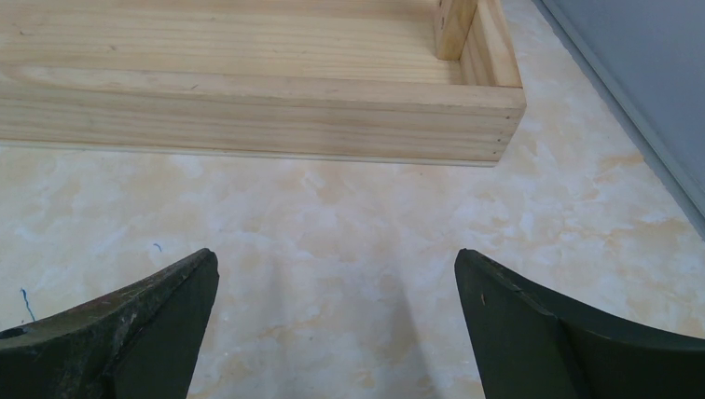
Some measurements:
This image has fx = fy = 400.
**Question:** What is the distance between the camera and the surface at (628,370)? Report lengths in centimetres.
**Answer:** 6.1 cm.

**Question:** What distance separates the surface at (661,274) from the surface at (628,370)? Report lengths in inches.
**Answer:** 8.2 in.

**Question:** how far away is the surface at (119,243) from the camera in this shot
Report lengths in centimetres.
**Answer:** 22.0 cm.

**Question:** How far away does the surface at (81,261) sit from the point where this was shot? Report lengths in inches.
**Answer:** 8.4 in.

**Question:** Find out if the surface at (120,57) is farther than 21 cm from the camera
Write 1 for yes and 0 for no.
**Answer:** 1

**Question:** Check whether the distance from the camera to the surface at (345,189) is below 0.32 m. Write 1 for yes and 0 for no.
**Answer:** 1

